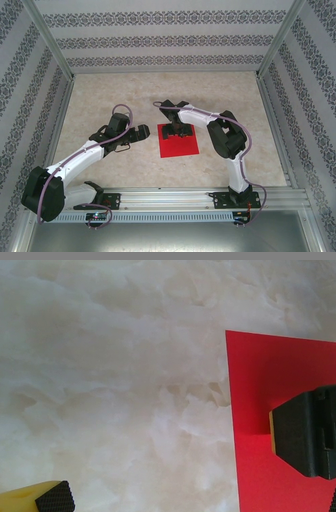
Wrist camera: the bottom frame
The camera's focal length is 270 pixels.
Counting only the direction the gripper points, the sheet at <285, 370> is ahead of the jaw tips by 0.179 m.
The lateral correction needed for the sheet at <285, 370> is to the right.
